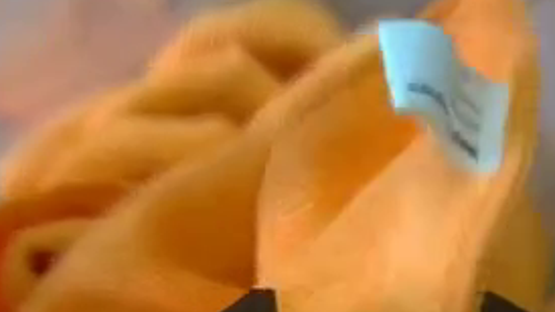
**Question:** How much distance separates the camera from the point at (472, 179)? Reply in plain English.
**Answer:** The camera is separated from the point at (472, 179) by 113 millimetres.

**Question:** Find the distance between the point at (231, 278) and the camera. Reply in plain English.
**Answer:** The estimated depth of the point at (231, 278) from the camera is 165 millimetres.

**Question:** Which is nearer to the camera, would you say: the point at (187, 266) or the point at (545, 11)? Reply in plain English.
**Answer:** Of the point at (545, 11) and the point at (187, 266), the one nearer the lens is the point at (187, 266).

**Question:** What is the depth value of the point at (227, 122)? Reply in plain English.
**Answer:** From where the picture was taken, the point at (227, 122) is about 195 millimetres away.

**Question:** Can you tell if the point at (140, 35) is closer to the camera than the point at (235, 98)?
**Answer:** no

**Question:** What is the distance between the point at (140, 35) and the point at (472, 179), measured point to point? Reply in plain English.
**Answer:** The distance of the point at (140, 35) from the point at (472, 179) is about 152 millimetres.

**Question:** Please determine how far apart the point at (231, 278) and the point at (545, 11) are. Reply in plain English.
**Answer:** The distance from the point at (231, 278) to the point at (545, 11) is 178 millimetres.

